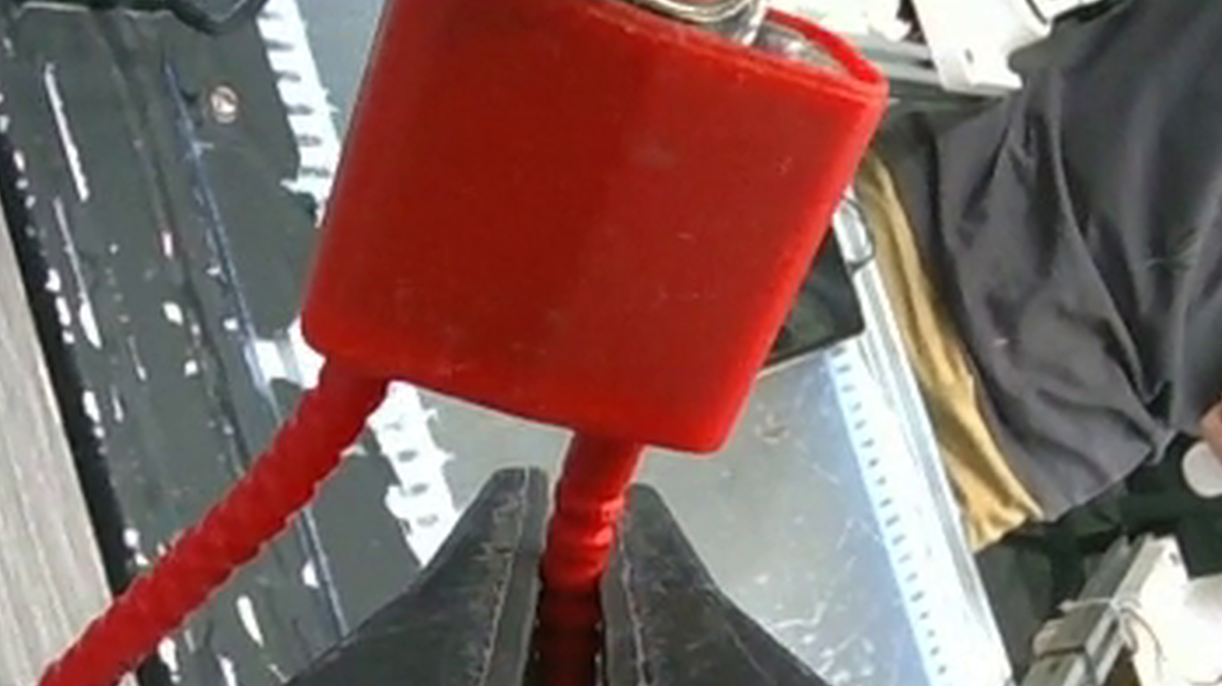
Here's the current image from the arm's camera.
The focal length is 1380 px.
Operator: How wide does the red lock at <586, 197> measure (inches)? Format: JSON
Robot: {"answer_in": 1.3}
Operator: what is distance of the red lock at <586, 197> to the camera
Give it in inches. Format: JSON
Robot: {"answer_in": 3.7}
